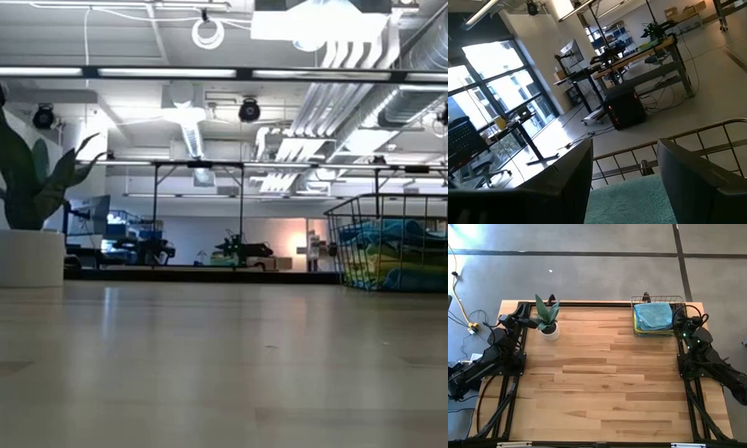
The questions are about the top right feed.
Query: In this wrist-cam shot, is the teal towel near [633, 202] on the left or the right side of the fingers?
Result: Right
Query: What is the up/down distance the TCP must travel in the tool frame to align with the teal towel near [633, 202] (centimetres)?
Result: Down by 12.3cm
Query: Estimate depth: the teal towel near [633, 202]. Give it in centimetres.
Result: 23.2cm
